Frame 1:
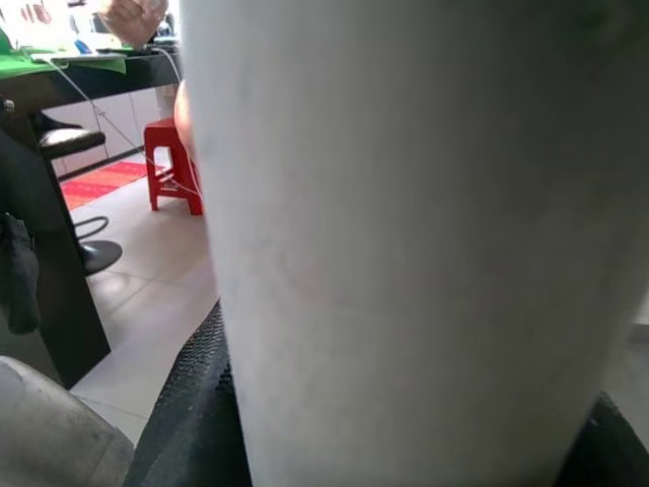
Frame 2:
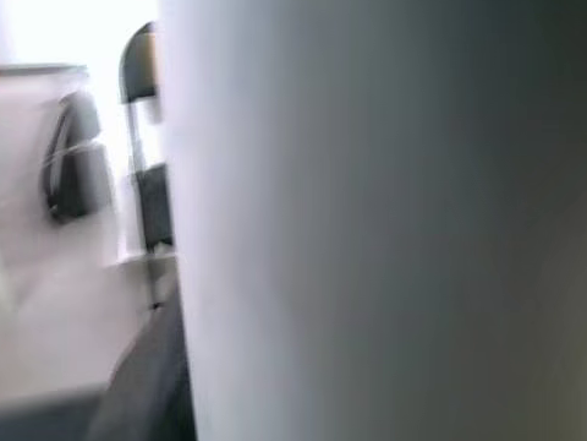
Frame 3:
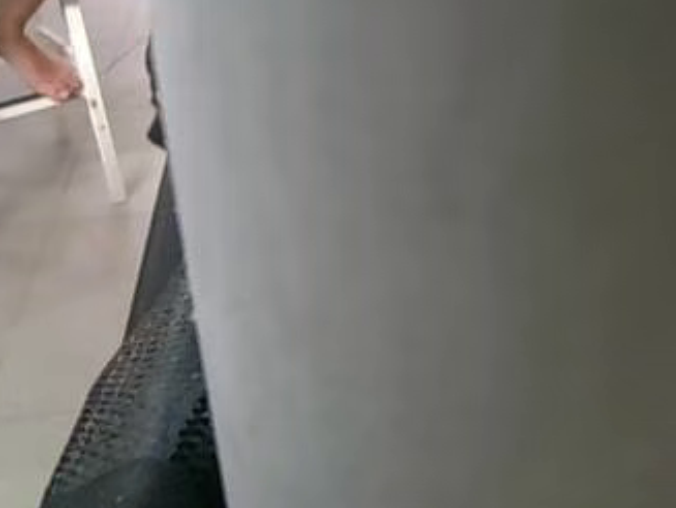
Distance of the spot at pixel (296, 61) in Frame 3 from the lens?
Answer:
2 in
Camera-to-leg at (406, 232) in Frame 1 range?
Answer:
2 in
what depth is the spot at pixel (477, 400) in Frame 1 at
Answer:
2 in
